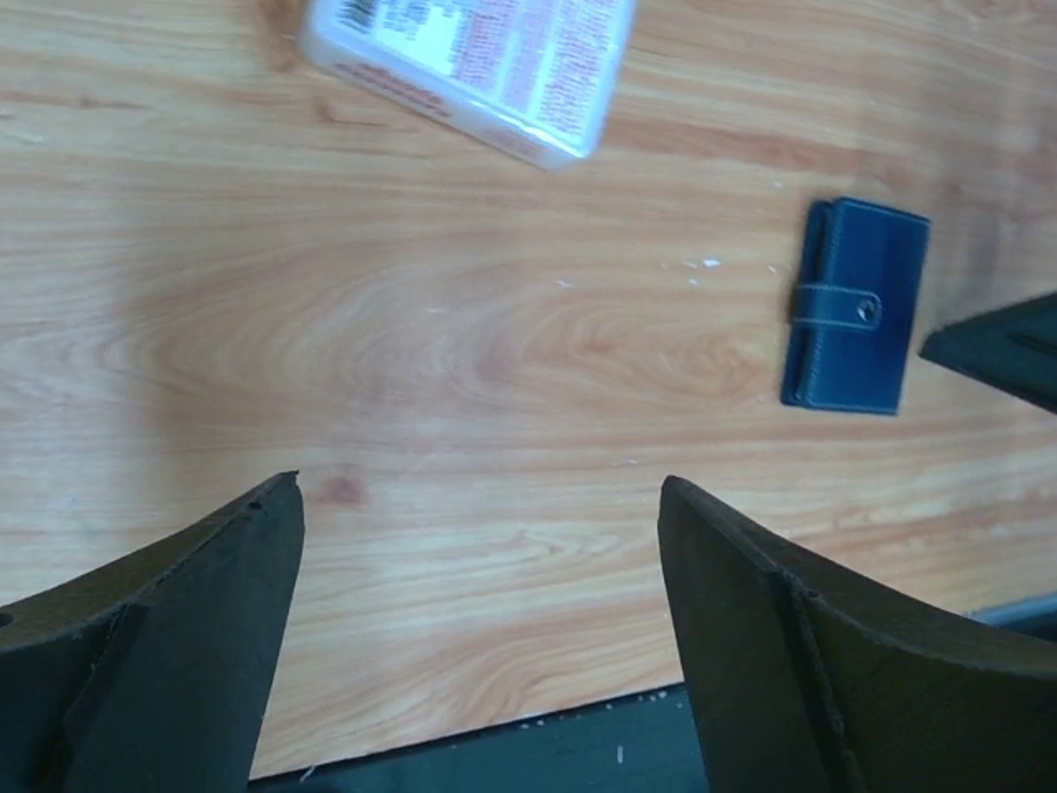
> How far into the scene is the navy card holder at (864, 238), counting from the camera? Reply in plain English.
The camera's distance to the navy card holder at (864, 238) comes out to 348 millimeters.
